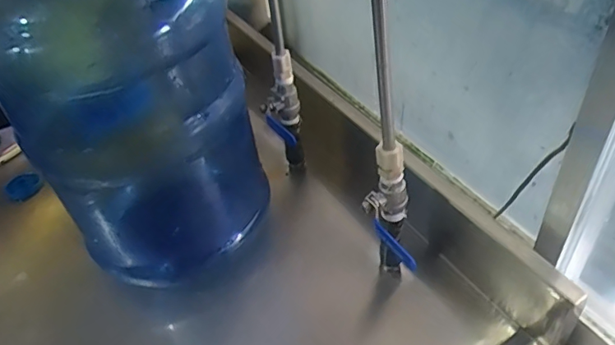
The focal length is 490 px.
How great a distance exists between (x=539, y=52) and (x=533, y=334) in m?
0.30

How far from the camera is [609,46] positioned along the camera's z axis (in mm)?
376

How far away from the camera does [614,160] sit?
1.443 ft

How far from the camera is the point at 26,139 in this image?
538 millimetres

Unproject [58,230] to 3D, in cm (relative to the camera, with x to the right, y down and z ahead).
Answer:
(-38.1, 8.9, 75.0)

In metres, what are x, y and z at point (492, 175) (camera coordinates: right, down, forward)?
(0.232, 0.004, 0.616)

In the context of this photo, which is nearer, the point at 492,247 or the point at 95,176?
the point at 95,176

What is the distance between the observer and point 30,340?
61.0 centimetres

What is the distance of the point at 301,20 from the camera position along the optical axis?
907 millimetres

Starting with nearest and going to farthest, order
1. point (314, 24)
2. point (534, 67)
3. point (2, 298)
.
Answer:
point (534, 67), point (2, 298), point (314, 24)

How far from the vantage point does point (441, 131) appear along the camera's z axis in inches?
26.78

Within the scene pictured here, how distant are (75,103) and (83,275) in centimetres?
24.1

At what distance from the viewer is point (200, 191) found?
56.3cm

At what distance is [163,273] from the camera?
606 millimetres

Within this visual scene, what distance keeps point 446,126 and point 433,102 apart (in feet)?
0.12

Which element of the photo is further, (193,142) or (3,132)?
(3,132)

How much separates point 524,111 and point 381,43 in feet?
0.69

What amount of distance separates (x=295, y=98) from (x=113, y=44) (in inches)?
10.12

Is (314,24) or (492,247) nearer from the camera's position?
(492,247)

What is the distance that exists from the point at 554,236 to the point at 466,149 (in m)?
0.18

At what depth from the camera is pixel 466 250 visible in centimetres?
60.8

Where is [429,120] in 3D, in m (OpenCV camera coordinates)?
(0.174, -0.074, 0.698)

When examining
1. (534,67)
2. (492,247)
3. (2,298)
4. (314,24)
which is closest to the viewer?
(534,67)
